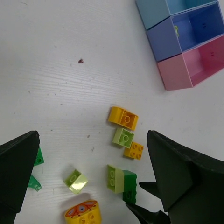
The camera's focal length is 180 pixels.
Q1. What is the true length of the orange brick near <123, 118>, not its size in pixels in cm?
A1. 5.9 cm.

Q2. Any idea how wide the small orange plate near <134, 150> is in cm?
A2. 3.7 cm.

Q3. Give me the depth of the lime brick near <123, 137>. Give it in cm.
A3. 35.6 cm.

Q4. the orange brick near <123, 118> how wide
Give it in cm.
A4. 3.3 cm.

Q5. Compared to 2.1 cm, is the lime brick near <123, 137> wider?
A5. Yes.

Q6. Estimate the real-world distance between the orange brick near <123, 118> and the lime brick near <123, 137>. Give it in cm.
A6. 3.7 cm.

